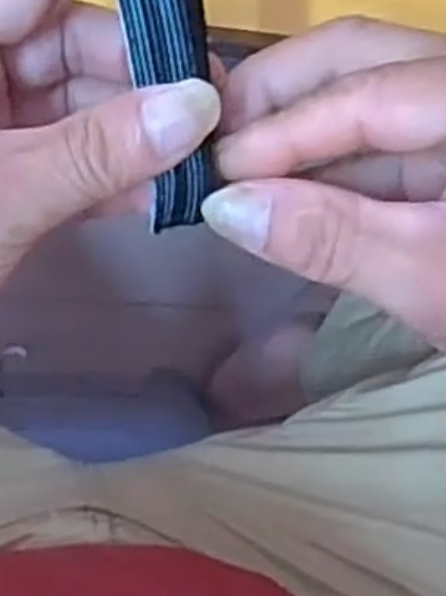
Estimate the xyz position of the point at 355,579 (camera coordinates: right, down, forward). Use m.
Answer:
(0.059, 0.127, 0.428)

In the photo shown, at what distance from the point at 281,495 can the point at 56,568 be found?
15.2 centimetres

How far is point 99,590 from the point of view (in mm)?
310

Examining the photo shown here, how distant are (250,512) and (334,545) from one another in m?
0.041

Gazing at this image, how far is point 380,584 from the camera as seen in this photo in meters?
0.427

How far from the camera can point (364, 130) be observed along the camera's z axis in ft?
0.722

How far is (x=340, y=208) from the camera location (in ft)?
0.739

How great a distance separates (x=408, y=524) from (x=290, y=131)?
0.878 ft

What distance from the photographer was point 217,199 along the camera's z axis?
0.232 meters

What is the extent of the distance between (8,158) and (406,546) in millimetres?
298

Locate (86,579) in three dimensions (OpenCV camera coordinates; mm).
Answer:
(-47, 95, 315)

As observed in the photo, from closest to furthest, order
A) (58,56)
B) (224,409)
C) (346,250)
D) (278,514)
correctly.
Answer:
(346,250), (58,56), (278,514), (224,409)

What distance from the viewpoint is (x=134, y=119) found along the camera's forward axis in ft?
0.717

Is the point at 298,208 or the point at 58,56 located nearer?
the point at 298,208

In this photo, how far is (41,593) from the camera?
1.000ft

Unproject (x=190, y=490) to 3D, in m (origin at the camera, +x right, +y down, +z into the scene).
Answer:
(-0.016, 0.091, 0.441)

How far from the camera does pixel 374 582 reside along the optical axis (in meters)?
0.427

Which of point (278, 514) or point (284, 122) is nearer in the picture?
point (284, 122)

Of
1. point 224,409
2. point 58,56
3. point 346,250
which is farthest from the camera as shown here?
point 224,409

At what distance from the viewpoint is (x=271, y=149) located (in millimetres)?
229

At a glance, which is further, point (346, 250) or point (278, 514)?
point (278, 514)

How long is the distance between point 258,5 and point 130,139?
6.76 inches

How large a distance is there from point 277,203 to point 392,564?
0.839ft
